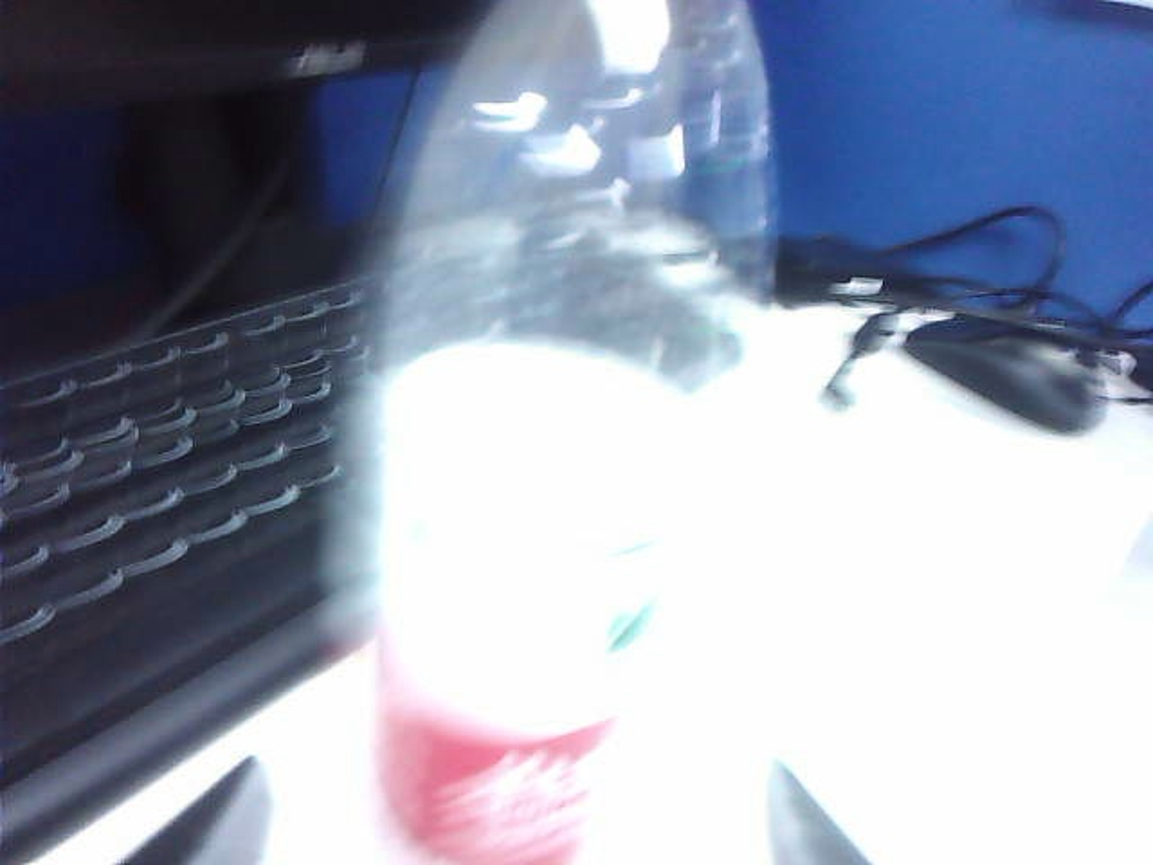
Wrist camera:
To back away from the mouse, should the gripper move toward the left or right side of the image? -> Left
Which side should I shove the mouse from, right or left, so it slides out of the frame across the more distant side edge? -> Right
